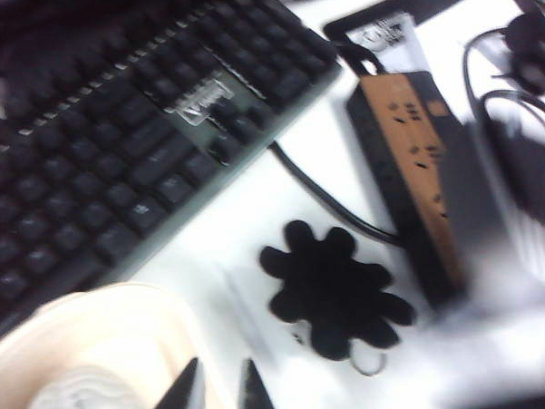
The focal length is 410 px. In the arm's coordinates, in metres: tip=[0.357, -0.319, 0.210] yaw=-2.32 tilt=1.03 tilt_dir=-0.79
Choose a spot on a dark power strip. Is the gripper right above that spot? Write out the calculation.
Dark power strip: at (417, 163)
Going straight down, the gripper lands at: (219, 404)
Error right in the image ~ 0.134 m
Error up in the image ~ 0.166 m
Image right, in the arm's axes = (cos(yaw), sin(yaw)) = (cos(-2.32), sin(-2.32)) = (-0.681, -0.732)
Image up, in the arm's axes = (-sin(yaw), cos(yaw)) = (0.732, -0.681)
Move = error right * image right + error up * image up = 0.134 * (-0.681, -0.732) + 0.166 * (0.732, -0.681) = (0.030, -0.211) m
Goal = tip + move = (0.357, -0.319) + (0.030, -0.211) = (0.387, -0.530) m
Length of the move = sqrt(0.030**2 + (-0.211)**2) = 0.213 m
Lined up (within 0.02 m)? 0.213 >= 0.02, so no
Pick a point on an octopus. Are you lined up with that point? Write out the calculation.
Octopus: at (333, 289)
Going straight down, the gripper lands at: (219, 404)
Error right in the image ~ 0.060 m
Error up in the image ~ 0.061 m
Image right, in the arm's axes = (cos(yaw), sin(yaw)) = (cos(-2.32), sin(-2.32)) = (-0.681, -0.732)
Image up, in the arm's axes = (-sin(yaw), cos(yaw)) = (0.732, -0.681)
Move = error right * image right + error up * image up = 0.060 * (-0.681, -0.732) + 0.061 * (0.732, -0.681) = (0.004, -0.085) m
Goal = tip + move = (0.357, -0.319) + (0.004, -0.085) = (0.361, -0.404) m
Length of the move = sqrt(0.004**2 + (-0.085)**2) = 0.085 m
Lined up (within 0.02 m)? 0.085 >= 0.02, so no
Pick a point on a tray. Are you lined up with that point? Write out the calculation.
Tray: at (46, 335)
Going straight down, the gripper lands at: (219, 404)
Error right in the image ~ -0.094 m
Error up in the image ~ 0.030 m
Image right, in the arm's axes = (cos(yaw), sin(yaw)) = (cos(-2.32), sin(-2.32)) = (-0.681, -0.732)
Image up, in the arm's axes = (-sin(yaw), cos(yaw)) = (0.732, -0.681)
Move = error right * image right + error up * image up = -0.094 * (-0.681, -0.732) + 0.030 * (0.732, -0.681) = (0.086, 0.048) m
Goal = tip + move = (0.357, -0.319) + (0.086, 0.048) = (0.443, -0.271) m
Length of the move = sqrt(0.086**2 + 0.048**2) = 0.098 m
Lined up (within 0.02 m)? 0.098 >= 0.02, so no
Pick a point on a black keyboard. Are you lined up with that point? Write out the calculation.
Black keyboard: at (101, 163)
Going straight down, the gripper lands at: (219, 404)
Error right in the image ~ -0.085 m
Error up in the image ~ 0.134 m
Image right, in the arm's axes = (cos(yaw), sin(yaw)) = (cos(-2.32), sin(-2.32)) = (-0.681, -0.732)
Image up, in the arm's axes = (-sin(yaw), cos(yaw)) = (0.732, -0.681)
Move = error right * image right + error up * image up = -0.085 * (-0.681, -0.732) + 0.134 * (0.732, -0.681) = (0.156, -0.029) m
Goal = tip + move = (0.357, -0.319) + (0.156, -0.029) = (0.513, -0.348) m
Length of the move = sqrt(0.156**2 + (-0.029)**2) = 0.159 m
Lined up (within 0.02 m)? 0.159 >= 0.02, so no
